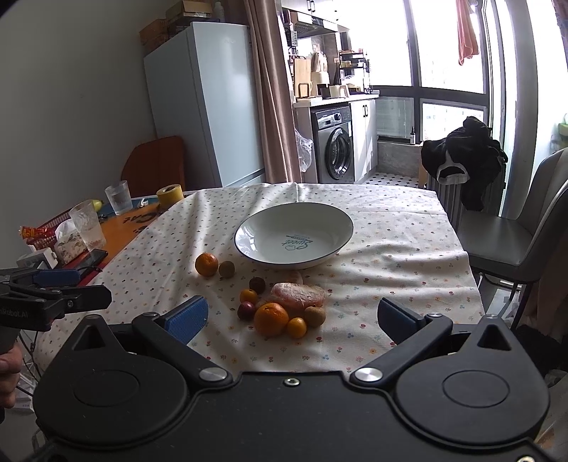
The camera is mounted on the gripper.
How far apart are the surface at (x=371, y=36) and the surface at (x=305, y=9) in real space, point to point in cm? No need to be exact. Answer: 113
Okay, the surface at (x=399, y=86) versus the surface at (x=255, y=327): which one's closer to the camera? Answer: surface at (x=255, y=327)
which is nearer, the surface at (x=498, y=237) or the tablecloth at (x=391, y=256) Answer: tablecloth at (x=391, y=256)
